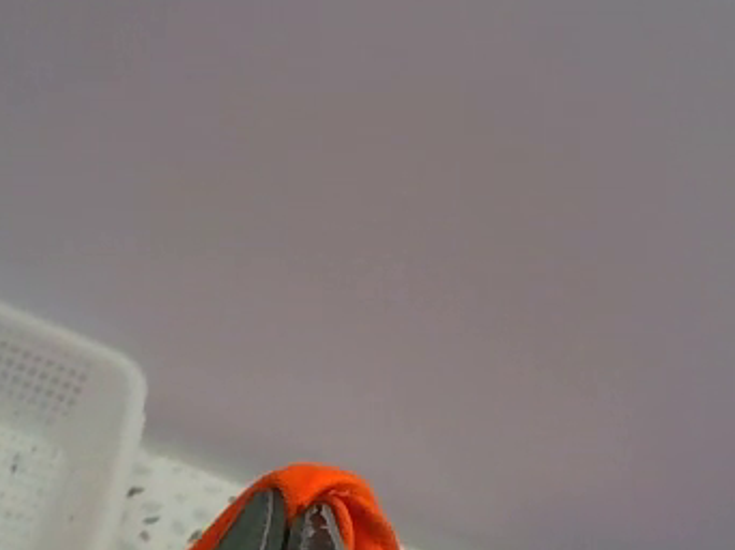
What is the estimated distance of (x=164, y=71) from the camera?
63.0 centimetres

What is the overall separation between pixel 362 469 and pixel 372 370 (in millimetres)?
138

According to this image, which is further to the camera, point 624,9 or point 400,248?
point 400,248

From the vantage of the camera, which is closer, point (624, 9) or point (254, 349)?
point (624, 9)

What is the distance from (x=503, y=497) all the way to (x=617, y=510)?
13.4 cm

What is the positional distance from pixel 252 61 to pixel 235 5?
4.1 cm

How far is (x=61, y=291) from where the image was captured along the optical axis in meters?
0.74

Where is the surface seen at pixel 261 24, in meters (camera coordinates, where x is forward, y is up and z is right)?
(0.613, 0.175, -0.076)

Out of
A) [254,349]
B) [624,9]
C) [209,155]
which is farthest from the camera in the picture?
[254,349]

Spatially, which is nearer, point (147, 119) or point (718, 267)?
point (147, 119)

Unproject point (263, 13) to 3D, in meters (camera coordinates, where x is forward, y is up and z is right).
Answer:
(0.609, 0.181, -0.074)

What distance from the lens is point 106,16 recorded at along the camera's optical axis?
60.6 cm

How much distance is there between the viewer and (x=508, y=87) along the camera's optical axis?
0.65 m

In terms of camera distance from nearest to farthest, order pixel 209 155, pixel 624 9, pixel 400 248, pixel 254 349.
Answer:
pixel 624 9 → pixel 209 155 → pixel 400 248 → pixel 254 349

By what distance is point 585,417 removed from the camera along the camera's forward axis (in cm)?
84.3

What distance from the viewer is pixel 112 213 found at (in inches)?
27.32

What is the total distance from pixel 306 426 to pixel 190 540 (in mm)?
161

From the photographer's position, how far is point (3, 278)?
72.7 centimetres

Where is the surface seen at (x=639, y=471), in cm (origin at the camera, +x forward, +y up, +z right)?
(89.2, -21.2, 29.2)

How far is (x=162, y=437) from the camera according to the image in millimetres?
827

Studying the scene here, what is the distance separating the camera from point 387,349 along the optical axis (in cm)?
78.3

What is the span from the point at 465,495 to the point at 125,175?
494 mm

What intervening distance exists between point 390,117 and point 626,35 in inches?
7.00
